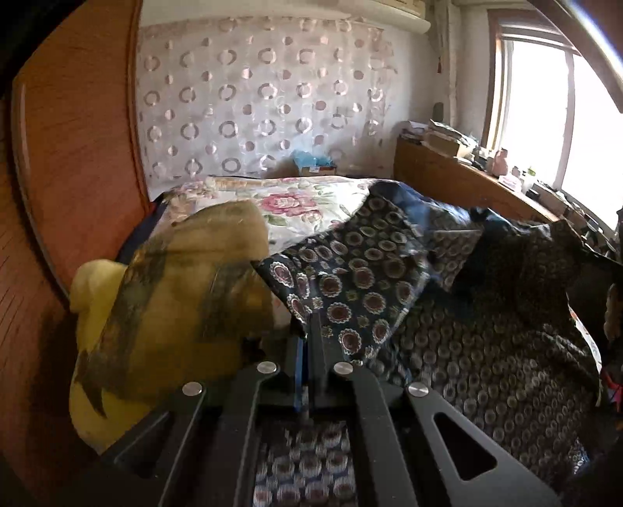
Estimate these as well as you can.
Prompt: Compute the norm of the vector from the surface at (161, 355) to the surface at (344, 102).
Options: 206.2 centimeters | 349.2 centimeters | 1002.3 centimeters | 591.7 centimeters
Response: 206.2 centimeters

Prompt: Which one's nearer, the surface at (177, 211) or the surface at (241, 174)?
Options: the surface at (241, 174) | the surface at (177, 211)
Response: the surface at (177, 211)

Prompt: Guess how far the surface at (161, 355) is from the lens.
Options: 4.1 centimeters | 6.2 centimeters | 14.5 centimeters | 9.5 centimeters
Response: 14.5 centimeters

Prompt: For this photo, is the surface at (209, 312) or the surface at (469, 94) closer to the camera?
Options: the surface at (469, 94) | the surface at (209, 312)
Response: the surface at (209, 312)

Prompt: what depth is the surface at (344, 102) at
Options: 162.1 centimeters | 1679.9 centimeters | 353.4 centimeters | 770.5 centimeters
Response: 162.1 centimeters

